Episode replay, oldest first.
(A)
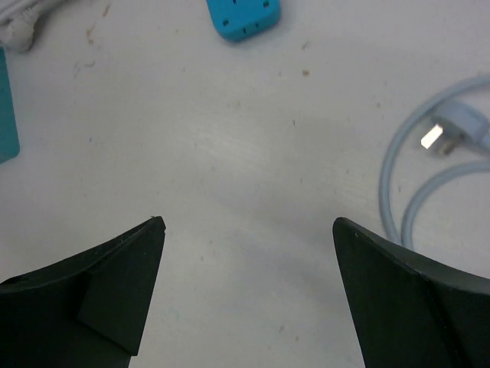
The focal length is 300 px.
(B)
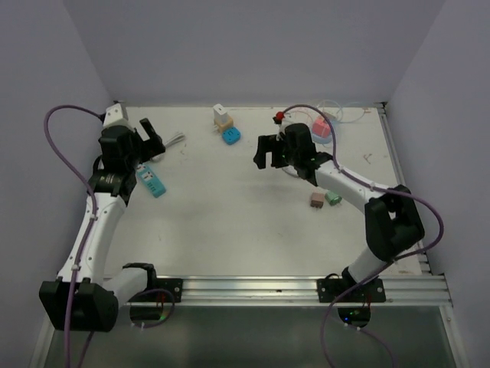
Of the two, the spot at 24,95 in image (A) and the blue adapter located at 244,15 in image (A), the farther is the spot at 24,95 in image (A).
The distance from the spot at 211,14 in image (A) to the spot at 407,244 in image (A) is 26.5 centimeters.
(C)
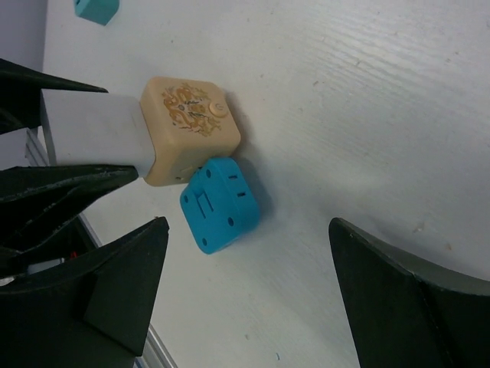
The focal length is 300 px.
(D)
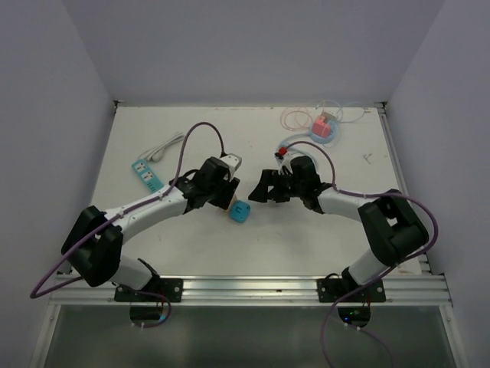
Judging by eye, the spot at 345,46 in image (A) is 26.8 centimeters from the camera.
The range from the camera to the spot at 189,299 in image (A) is 29.2 centimeters.
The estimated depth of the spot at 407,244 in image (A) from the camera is 23.7 centimeters.
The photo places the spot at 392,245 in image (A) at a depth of 10.4 centimeters.
